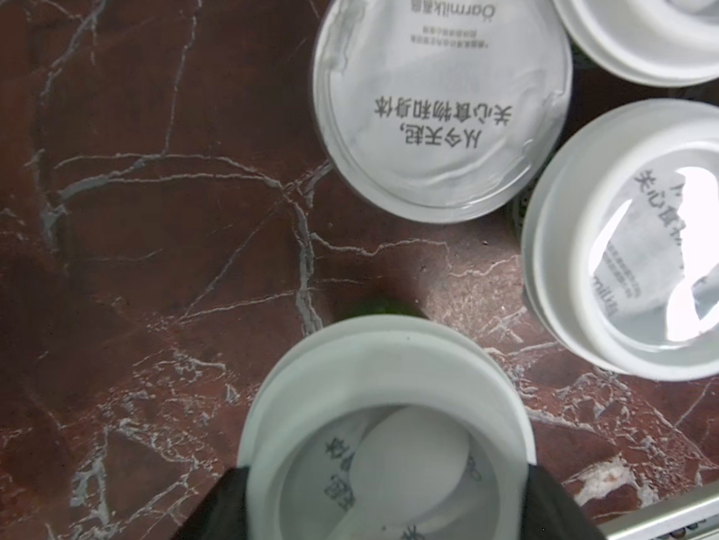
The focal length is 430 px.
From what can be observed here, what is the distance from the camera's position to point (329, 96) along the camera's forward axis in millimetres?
116

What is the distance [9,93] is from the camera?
175mm

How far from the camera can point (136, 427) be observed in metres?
0.21

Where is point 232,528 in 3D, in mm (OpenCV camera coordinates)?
(-24, 46, 88)

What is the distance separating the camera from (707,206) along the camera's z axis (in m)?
0.11

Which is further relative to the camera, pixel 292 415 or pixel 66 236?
pixel 66 236

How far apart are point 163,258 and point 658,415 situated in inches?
9.36

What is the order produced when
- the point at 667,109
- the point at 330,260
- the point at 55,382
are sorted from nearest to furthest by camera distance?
1. the point at 667,109
2. the point at 330,260
3. the point at 55,382

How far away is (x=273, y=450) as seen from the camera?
0.295 ft

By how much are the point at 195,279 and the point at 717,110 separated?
0.623 ft

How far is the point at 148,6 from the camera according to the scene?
16.4 cm

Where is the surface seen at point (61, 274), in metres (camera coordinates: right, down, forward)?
(-0.129, 0.001, 0.194)

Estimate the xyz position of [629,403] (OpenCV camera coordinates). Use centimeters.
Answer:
(12.8, 5.8, 19.9)

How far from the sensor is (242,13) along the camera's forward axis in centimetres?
16.3

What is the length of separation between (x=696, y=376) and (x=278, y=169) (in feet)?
0.51

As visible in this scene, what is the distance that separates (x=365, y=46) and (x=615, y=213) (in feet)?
0.27

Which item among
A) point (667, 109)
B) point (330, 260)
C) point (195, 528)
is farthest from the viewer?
point (330, 260)

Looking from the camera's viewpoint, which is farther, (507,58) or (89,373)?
(89,373)

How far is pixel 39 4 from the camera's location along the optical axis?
0.545ft

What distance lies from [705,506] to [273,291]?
234 mm

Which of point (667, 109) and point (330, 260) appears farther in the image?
point (330, 260)

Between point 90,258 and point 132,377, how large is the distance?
54 mm

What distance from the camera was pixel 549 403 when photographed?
0.660ft
